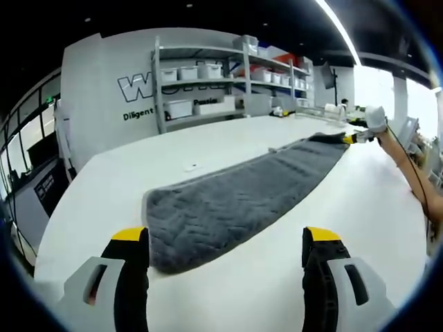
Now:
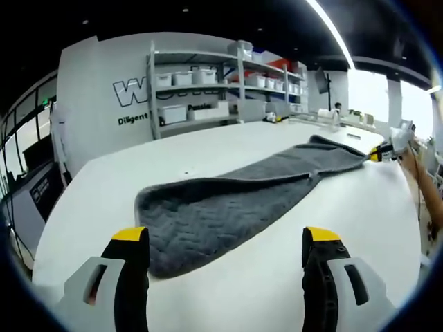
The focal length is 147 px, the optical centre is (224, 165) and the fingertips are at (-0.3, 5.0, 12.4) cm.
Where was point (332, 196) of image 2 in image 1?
[339, 189]
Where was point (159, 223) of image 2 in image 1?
[167, 214]
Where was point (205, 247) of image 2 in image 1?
[214, 241]
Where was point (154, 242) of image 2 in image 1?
[161, 235]
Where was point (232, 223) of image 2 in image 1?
[242, 215]
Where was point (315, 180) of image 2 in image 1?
[323, 173]
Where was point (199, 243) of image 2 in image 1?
[209, 236]
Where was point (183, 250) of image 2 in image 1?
[191, 244]
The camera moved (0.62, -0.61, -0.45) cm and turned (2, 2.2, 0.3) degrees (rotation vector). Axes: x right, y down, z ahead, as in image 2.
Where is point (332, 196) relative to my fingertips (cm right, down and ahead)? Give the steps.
Match in image 1: (339, 189)
Lens distortion: too large to triangulate
Estimated depth ~ 23.6 cm
Right of the camera ~ 22.0 cm
Down from the camera ~ 6.2 cm
Offset = (right, down, depth) - fingertips = (22.0, 6.2, 23.6) - (-0.3, 5.0, 12.4) = (22.3, 1.2, 11.2) cm
Between the fingers? no
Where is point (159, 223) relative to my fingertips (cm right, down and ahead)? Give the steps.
Match in image 1: (167, 214)
Lens distortion: too large to triangulate
Estimated depth ~ 18.8 cm
Right of the camera ~ -9.5 cm
Down from the camera ~ 8.4 cm
Offset = (right, down, depth) - fingertips = (-9.5, 8.4, 18.8) - (-0.3, 5.0, 12.4) = (-9.2, 3.4, 6.4) cm
Between the fingers? no
